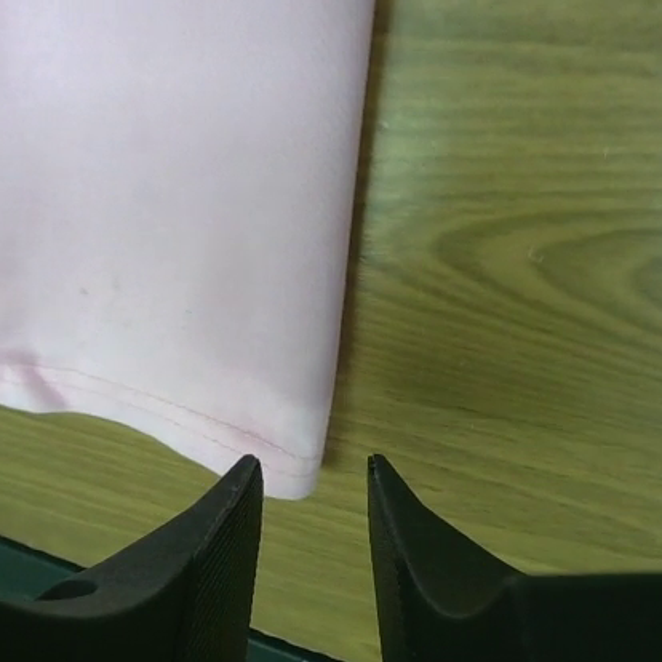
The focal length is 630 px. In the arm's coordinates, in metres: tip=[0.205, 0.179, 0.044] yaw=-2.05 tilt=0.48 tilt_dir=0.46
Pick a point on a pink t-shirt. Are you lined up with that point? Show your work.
Pink t-shirt: at (143, 210)
Where the gripper would land: (356, 401)
Gap right in the image ≈ -0.056 m
Gap up in the image ≈ 0.049 m
Image right, in the arm's axes = (cos(yaw), sin(yaw)) = (cos(-2.05), sin(-2.05)) = (-0.461, -0.887)
Image up, in the arm's axes = (-sin(yaw), cos(yaw)) = (0.887, -0.461)
Move = gap right · image right + gap up · image up = -0.056 · (-0.461, -0.887) + 0.049 · (0.887, -0.461) = (0.069, 0.027) m
New position = tip + move = (0.205, 0.179) + (0.069, 0.027) = (0.274, 0.206) m
Distance to move = √(0.069² + 0.027²) = 0.074 m
Lined up (within 0.02 m)? 0.074 ≥ 0.02, so no
